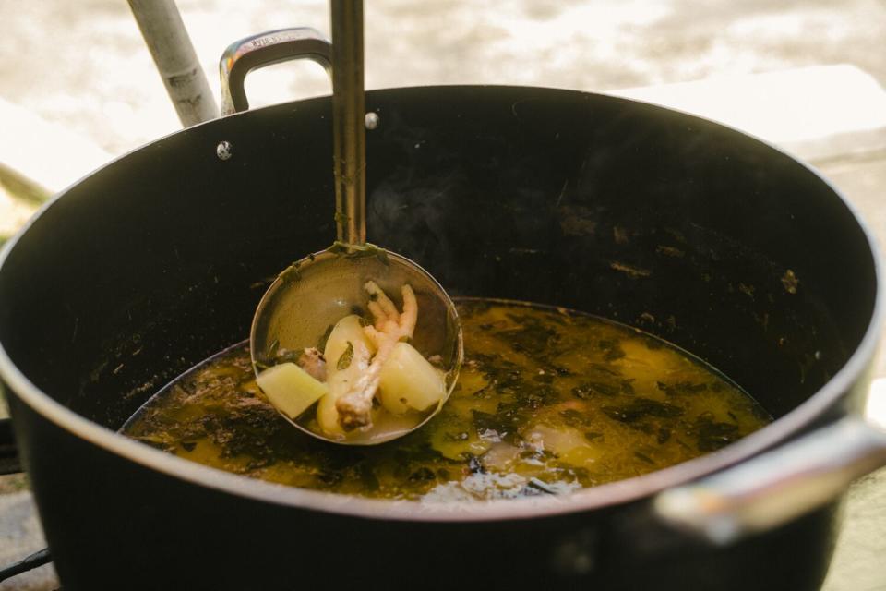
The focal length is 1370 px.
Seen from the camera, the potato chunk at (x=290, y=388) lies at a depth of 66 cm.
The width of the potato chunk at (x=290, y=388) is 3 cm.
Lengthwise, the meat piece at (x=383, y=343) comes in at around 8 cm.
